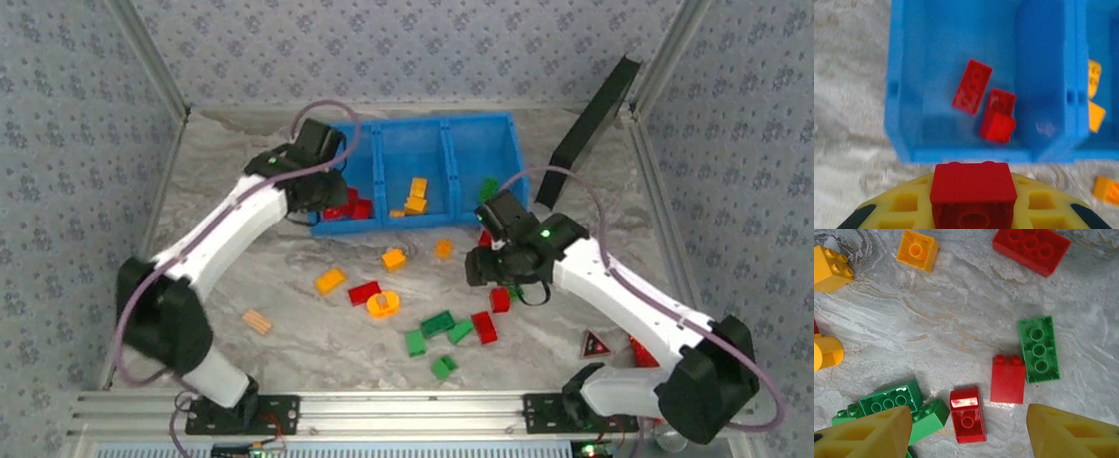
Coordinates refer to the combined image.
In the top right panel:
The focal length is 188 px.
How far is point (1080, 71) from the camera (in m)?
0.16
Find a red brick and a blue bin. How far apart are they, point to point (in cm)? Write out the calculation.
Red brick: pixel (973, 183), depth: about 6.0 cm
Blue bin: pixel (971, 155), depth: about 19.8 cm
Gap in the image plane: about 2.1 cm
Depth gap = 19.8 - 6.0 = 13.8 cm
Total distance = sqrt(gap in the image plane^2 + depth gap^2) = sqrt(2.1^2 + 13.8^2) = 14.0 cm
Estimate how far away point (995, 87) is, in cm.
25.8
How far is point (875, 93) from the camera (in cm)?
24.2
